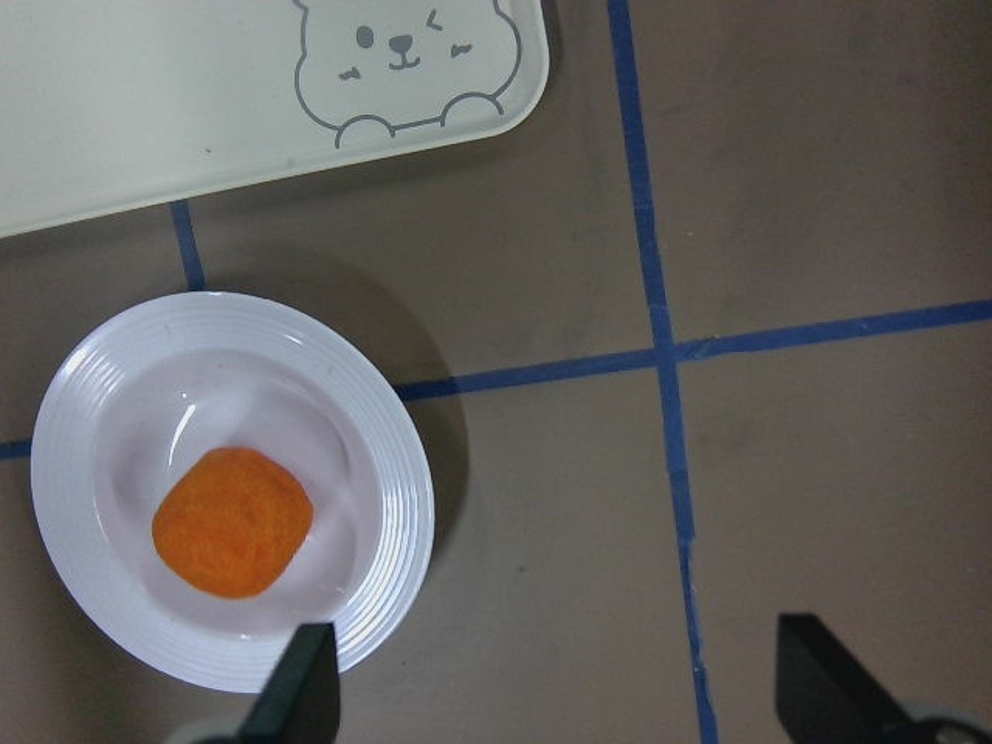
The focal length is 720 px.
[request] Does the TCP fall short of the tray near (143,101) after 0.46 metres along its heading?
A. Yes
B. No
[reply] B
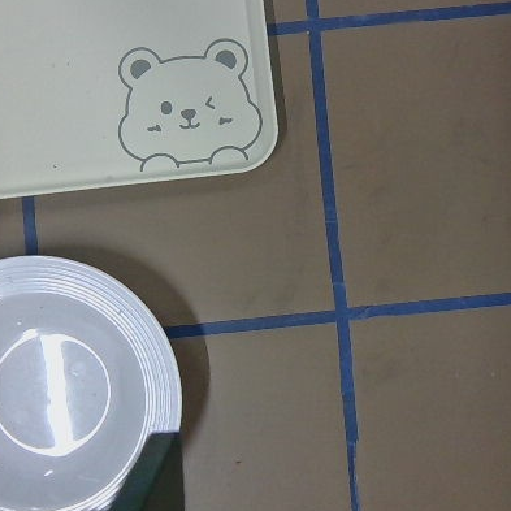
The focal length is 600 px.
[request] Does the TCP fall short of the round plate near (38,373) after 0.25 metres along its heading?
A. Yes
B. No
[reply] A
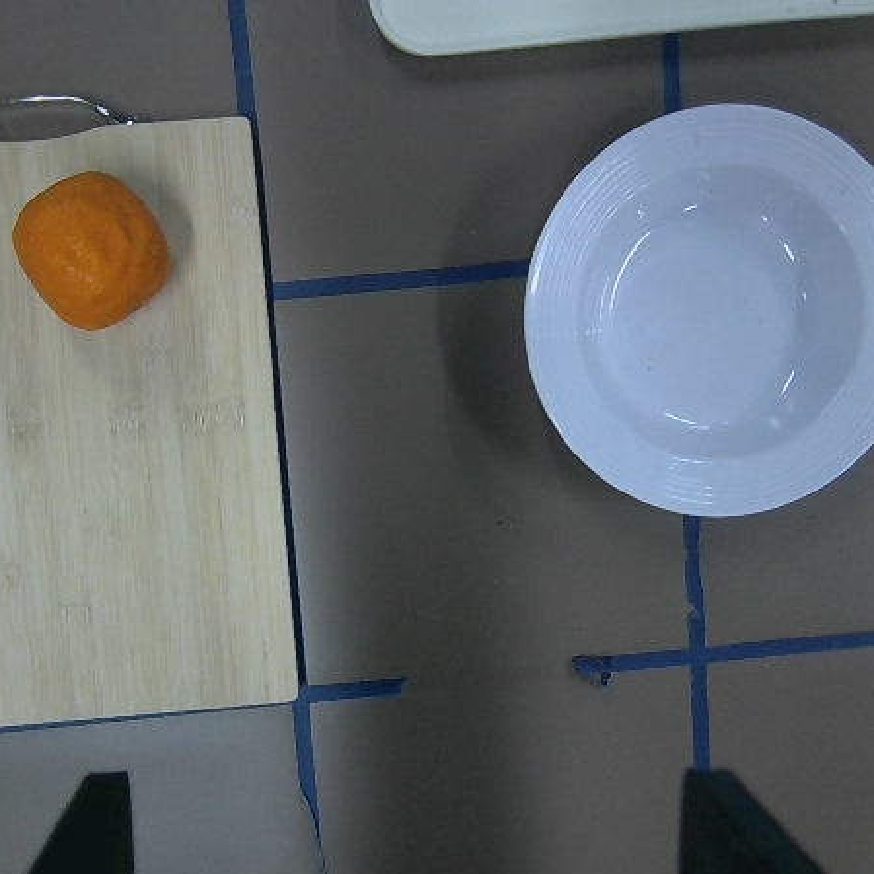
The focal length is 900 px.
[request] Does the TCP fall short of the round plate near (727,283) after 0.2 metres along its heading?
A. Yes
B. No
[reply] A
